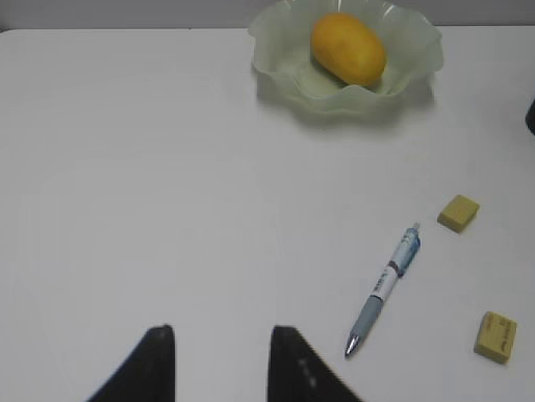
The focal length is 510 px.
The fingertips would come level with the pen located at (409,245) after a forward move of 29.7cm.
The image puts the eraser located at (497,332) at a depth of 37.8cm.
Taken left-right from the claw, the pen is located 16.4cm to the right.
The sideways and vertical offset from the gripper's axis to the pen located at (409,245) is 16.4cm to the right and 9.7cm down.
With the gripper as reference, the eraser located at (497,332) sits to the right.
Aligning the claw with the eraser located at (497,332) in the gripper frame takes 20.6cm to the right and 13.5cm down.
